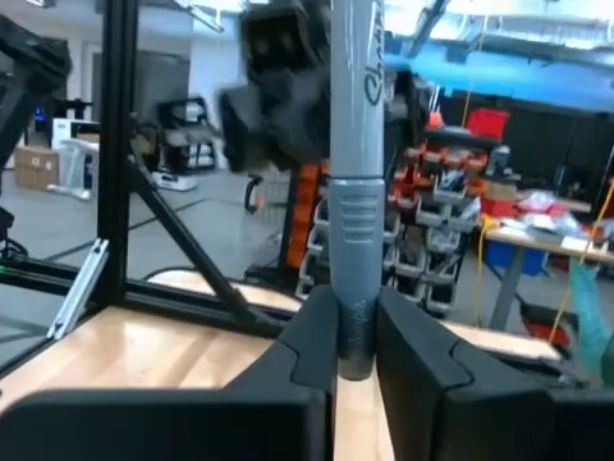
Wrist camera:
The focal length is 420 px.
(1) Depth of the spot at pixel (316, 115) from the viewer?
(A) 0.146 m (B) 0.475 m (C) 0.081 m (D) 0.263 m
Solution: D
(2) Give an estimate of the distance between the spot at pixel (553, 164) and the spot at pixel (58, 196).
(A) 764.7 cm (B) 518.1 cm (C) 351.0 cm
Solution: B
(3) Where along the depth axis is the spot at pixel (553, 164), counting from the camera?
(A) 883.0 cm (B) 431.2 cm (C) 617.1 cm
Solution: B
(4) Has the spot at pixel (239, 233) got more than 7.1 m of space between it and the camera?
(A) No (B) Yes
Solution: A
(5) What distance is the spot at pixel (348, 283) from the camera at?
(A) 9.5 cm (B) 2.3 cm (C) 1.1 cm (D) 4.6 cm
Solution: A
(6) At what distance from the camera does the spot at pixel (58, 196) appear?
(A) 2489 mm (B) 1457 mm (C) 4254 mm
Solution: C
